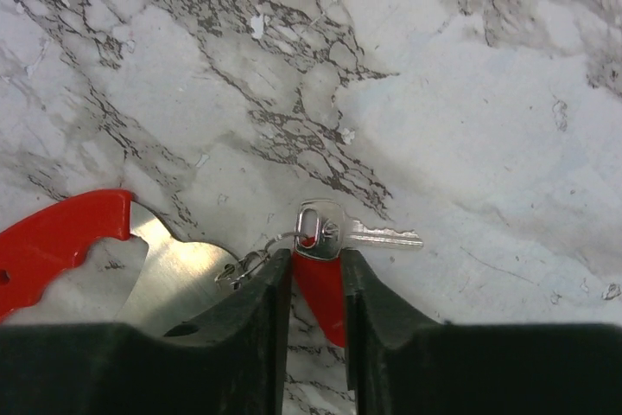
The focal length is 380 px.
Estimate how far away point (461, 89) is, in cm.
15.1
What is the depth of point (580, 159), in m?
0.154
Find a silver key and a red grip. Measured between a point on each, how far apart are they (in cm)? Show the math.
Silver key: at (341, 231), depth ≈ 15.3 cm
Red grip: at (15, 264), depth ≈ 14.8 cm
Difference in the image plane ≈ 13.1 cm
Depth difference = 15.3 - 14.8 = 0.5 cm
Distance = √(difference in the image plane² + depth difference²) = √(13.1² + 0.5²) = 13.1 cm
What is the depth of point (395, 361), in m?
0.046
